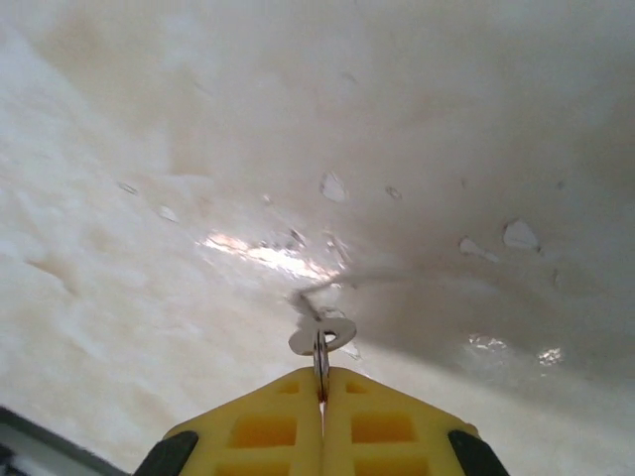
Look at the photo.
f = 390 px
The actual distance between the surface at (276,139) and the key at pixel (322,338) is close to 6 cm.
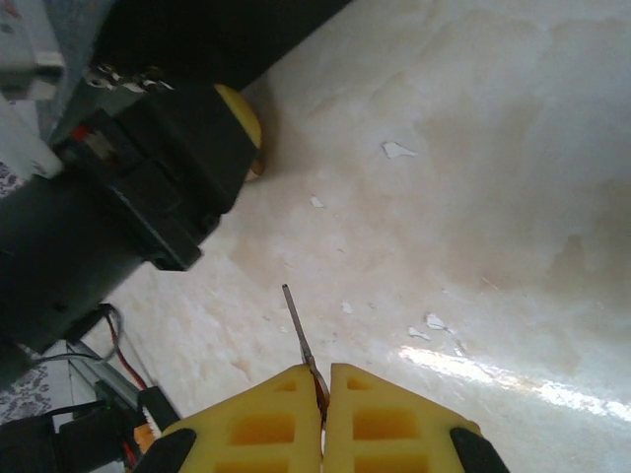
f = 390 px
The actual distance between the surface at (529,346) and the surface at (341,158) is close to 11 cm.
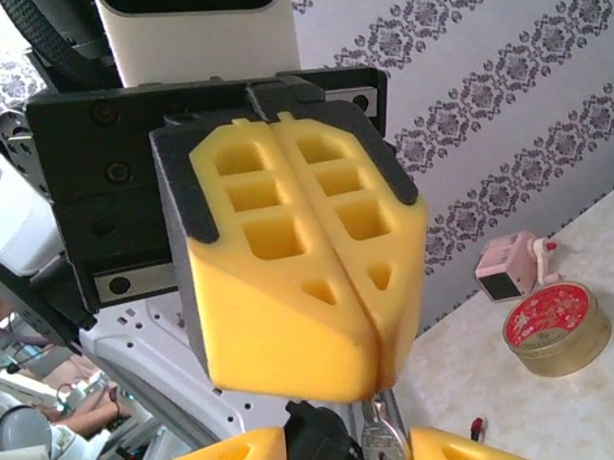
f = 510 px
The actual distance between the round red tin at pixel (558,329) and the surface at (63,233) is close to 46 cm.
